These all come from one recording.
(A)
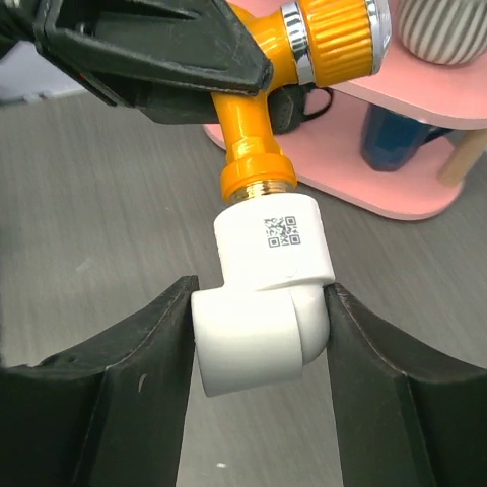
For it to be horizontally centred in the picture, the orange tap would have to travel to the left.
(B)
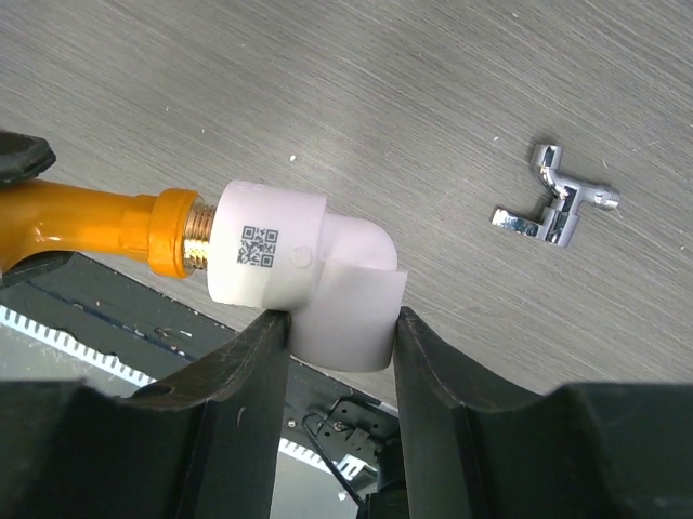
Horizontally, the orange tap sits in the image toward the left.
